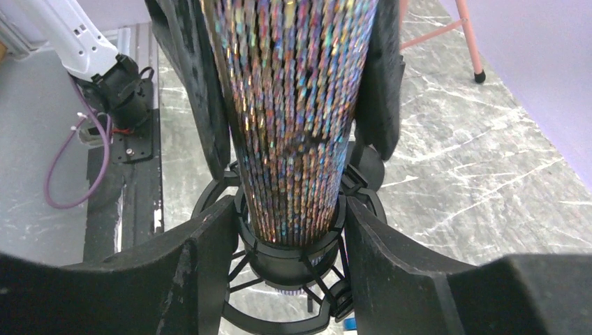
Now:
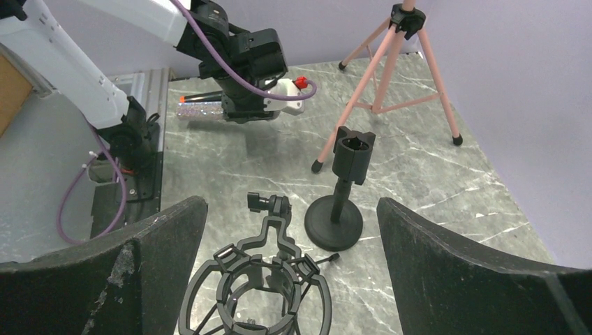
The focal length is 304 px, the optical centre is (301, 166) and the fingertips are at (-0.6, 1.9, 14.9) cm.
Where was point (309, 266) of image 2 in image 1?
[353, 179]
